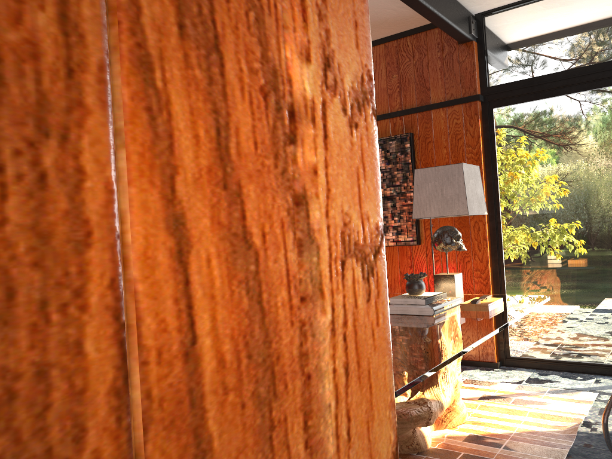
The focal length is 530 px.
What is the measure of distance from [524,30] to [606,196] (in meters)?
1.28

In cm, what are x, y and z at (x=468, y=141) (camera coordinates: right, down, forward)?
(119, -64, 388)

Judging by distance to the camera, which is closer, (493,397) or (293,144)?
(293,144)

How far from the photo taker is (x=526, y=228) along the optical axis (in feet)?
12.2

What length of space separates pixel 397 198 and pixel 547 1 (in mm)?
1696

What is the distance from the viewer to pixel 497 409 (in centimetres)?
293

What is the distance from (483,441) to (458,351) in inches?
42.8

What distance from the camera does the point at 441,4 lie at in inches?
133

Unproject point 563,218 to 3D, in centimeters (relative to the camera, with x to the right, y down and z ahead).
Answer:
(175, -7, 359)

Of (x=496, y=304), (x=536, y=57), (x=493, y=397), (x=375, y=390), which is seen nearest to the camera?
(x=375, y=390)

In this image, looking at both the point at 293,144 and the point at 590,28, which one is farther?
the point at 590,28

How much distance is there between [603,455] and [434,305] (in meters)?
0.95

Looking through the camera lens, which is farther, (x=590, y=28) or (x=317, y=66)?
(x=590, y=28)

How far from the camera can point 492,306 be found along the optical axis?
2498 millimetres

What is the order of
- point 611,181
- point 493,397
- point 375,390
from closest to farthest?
1. point 375,390
2. point 493,397
3. point 611,181

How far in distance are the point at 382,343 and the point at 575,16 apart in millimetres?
3979

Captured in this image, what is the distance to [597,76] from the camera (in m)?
3.43

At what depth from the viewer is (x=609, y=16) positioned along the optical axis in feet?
11.2

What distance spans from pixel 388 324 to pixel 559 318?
3807 millimetres

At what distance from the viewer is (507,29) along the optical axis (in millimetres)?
3770

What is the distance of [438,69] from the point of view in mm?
3994

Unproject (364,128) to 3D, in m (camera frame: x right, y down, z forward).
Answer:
(0.03, -0.05, 0.25)

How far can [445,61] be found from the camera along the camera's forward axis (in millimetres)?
3961
